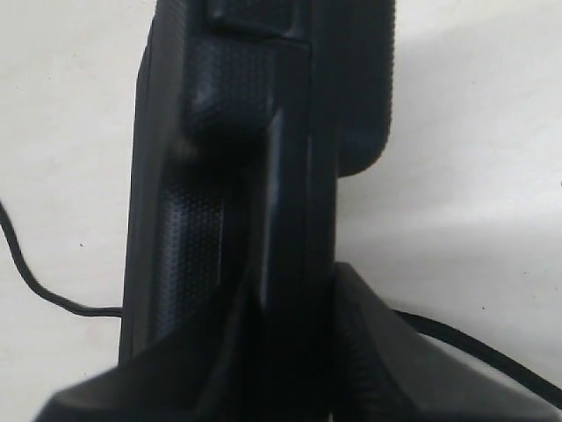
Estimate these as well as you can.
Quick one: depth of pixel (281, 83)?
Approximately 9.1 cm.

Give the depth of pixel (287, 314) relative to the camera.
The camera is 9.0 cm from pixel (287, 314).

Which is the closer of the two, pixel (483, 74) or pixel (28, 320)?
Pixel (483, 74).

Which is closest to the camera between pixel (267, 62) and pixel (428, 391)?
Pixel (428, 391).

Range to pixel (326, 124)?
Maybe 9.4 cm.

Distance of pixel (281, 83) relative to pixel (267, 62)?
About 0.5 cm apart.

